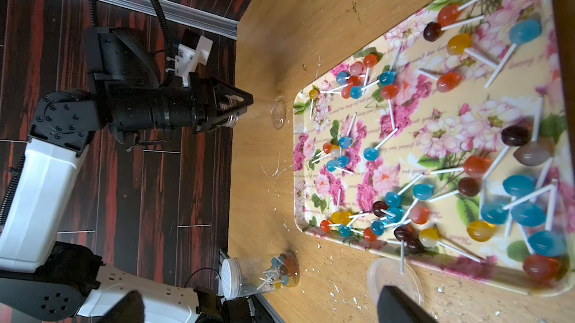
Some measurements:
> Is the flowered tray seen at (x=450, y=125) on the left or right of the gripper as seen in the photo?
right
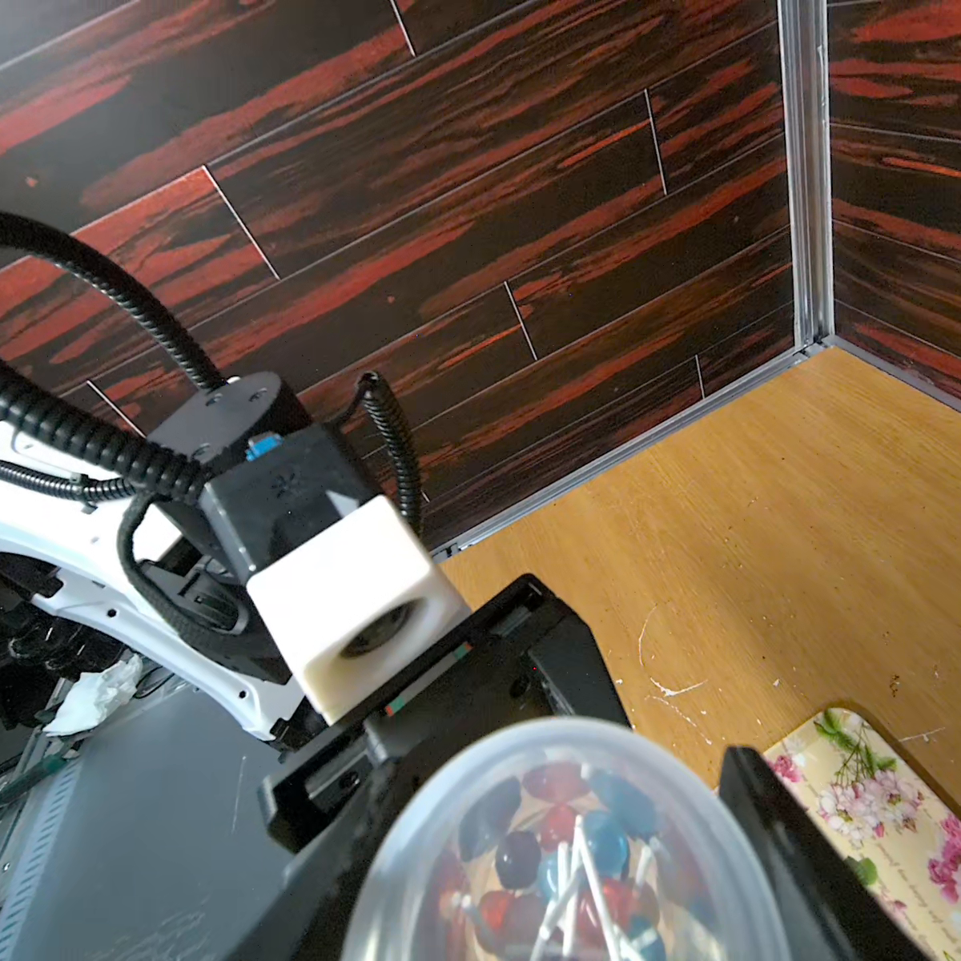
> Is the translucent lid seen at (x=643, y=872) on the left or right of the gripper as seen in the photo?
right
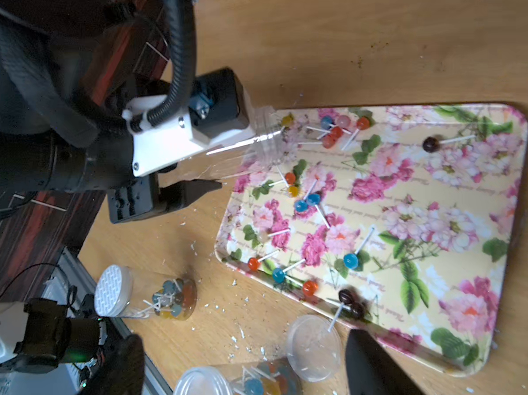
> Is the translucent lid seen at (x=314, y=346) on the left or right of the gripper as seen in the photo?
right
